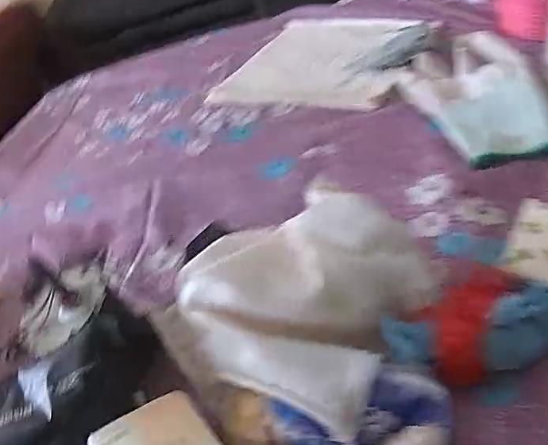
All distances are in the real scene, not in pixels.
> Now find how far the spot at (x=225, y=250) is from the spot at (x=326, y=272). No need to be exact.
4 cm
> Looking at this photo, what's the depth of the spot at (x=225, y=250)? No need to be exact.
20 cm
> Which is farther away in this picture, the spot at (x=189, y=48) or the spot at (x=311, y=296)?
The spot at (x=189, y=48)
> The spot at (x=326, y=272) is how far from the camera? No need to be exact.
18 cm
> Out of the spot at (x=261, y=176) and the spot at (x=237, y=19), which one is the farther away?
The spot at (x=237, y=19)
> Tell me how far it is between the spot at (x=189, y=48) and the spot at (x=311, y=296). No need to be exact.
55 cm
